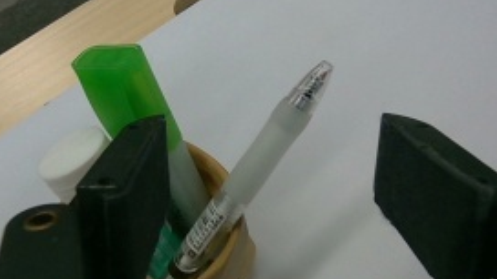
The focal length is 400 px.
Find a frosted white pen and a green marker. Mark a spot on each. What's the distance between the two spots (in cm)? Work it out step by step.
Frosted white pen: pixel (291, 117), depth ≈ 12.5 cm
Green marker: pixel (114, 72), depth ≈ 12.1 cm
Gap in the image plane ≈ 5.6 cm
Depth gap = 12.5 - 12.1 = 0.4 cm
Total distance = √(gap in the image plane² + depth gap²) = √(5.6² + 0.4²) = 5.6 cm
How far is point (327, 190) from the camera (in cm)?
22.8
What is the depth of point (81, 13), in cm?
36.2
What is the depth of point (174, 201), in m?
0.156
